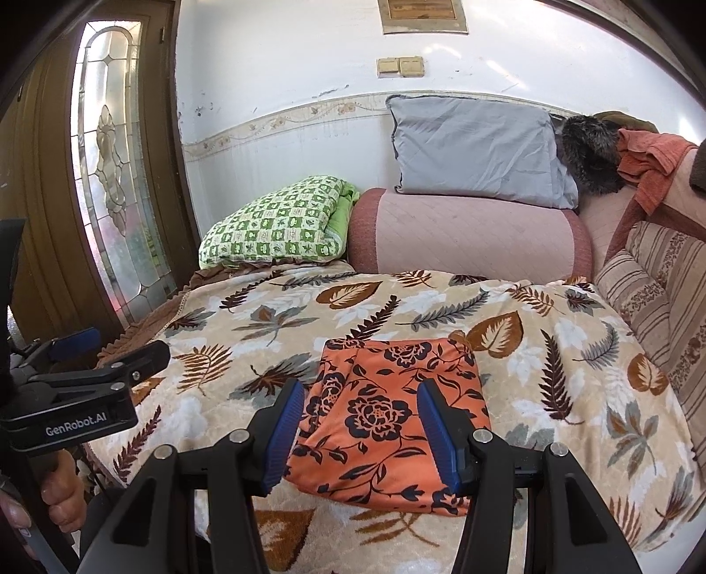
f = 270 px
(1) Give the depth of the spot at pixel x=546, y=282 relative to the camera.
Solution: About 0.668 metres.
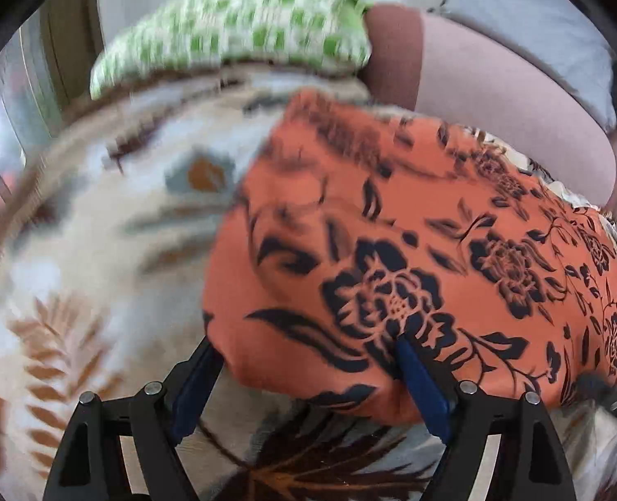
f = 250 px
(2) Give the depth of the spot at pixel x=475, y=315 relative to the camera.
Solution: About 0.115 metres.
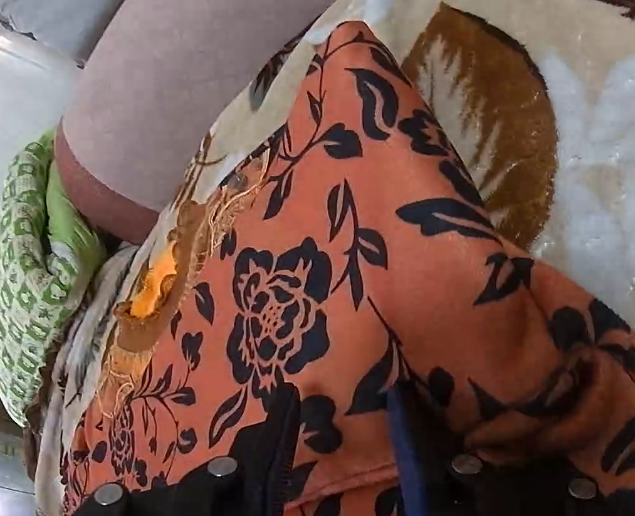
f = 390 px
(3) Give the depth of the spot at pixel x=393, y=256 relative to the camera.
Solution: About 0.118 metres.
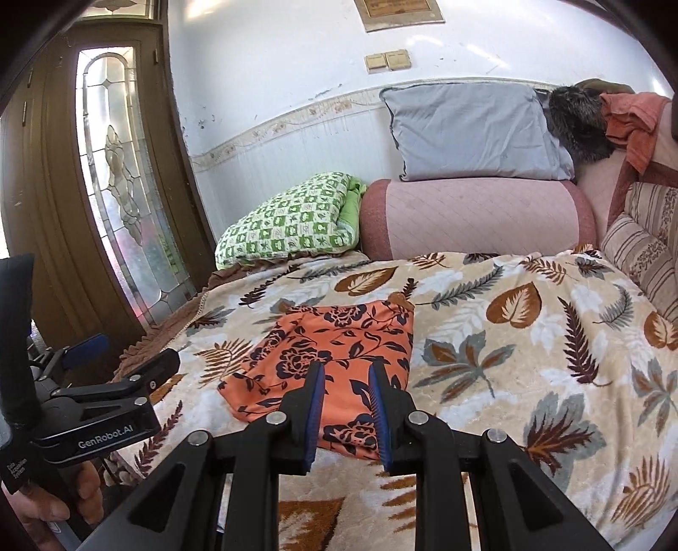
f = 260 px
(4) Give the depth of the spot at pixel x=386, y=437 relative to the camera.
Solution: About 0.068 metres.
